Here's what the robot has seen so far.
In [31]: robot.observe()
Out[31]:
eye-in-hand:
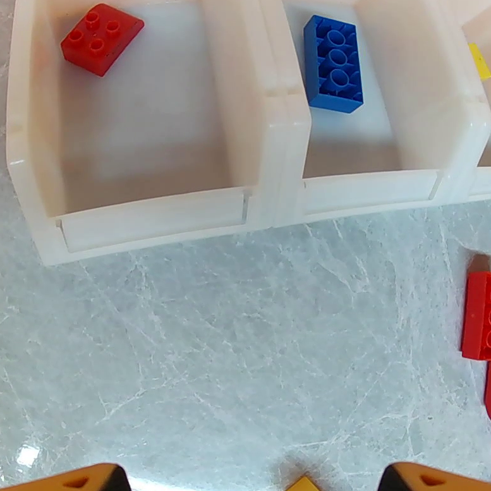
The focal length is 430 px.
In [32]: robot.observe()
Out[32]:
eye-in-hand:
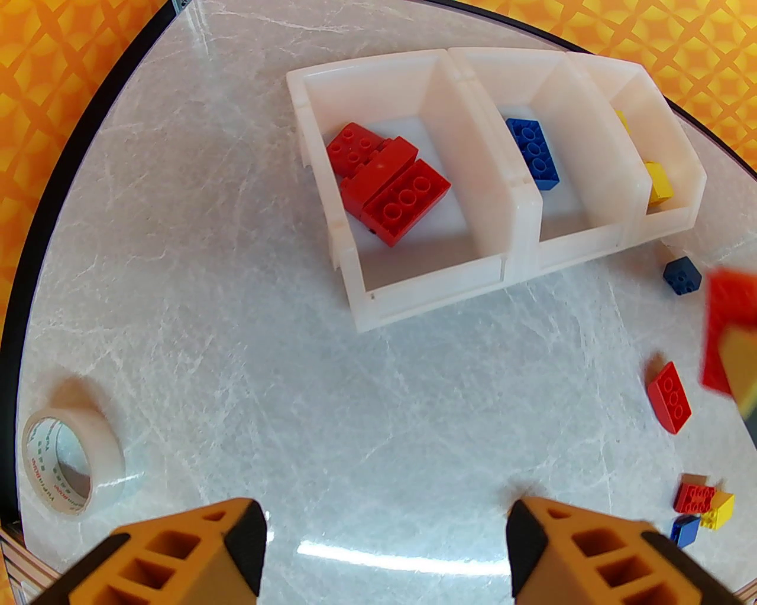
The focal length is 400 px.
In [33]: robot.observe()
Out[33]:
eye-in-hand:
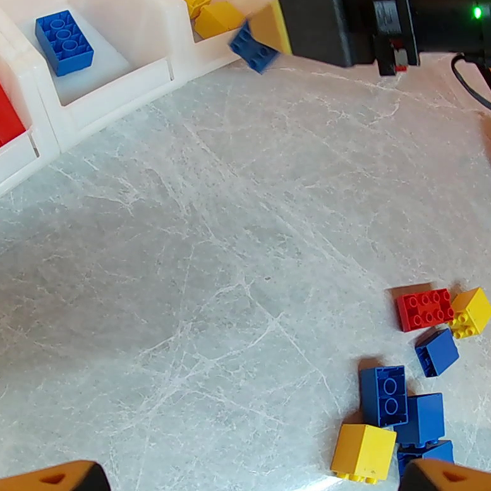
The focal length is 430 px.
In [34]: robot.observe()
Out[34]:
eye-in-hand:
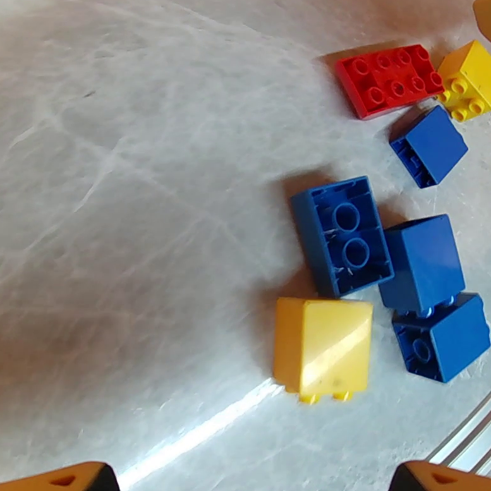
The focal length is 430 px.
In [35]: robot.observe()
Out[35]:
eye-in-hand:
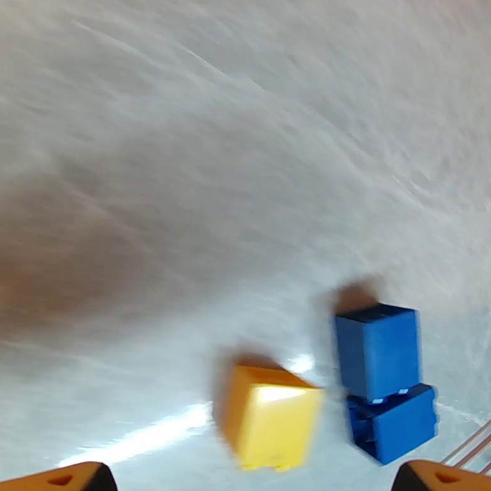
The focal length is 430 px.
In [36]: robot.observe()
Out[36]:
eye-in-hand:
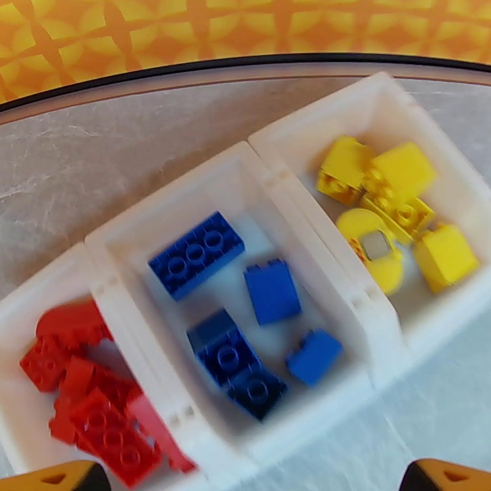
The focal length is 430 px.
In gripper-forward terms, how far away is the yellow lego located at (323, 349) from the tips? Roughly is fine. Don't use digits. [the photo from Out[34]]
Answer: Seven centimetres.
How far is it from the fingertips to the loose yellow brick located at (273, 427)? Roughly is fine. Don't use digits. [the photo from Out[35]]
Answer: Eight centimetres.
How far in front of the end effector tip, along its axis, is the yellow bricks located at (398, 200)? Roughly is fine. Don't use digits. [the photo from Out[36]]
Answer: Twenty-one centimetres.
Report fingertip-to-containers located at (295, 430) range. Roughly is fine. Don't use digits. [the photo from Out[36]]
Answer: Seventeen centimetres.
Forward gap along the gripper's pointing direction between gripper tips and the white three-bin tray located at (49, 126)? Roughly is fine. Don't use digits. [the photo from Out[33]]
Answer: Twenty centimetres.
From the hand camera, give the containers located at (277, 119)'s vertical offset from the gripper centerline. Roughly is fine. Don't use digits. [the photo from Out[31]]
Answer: Up by six centimetres.
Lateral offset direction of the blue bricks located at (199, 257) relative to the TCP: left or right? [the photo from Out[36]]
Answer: Left.
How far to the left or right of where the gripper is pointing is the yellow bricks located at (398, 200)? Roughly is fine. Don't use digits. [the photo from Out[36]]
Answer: Right by thirteen centimetres.
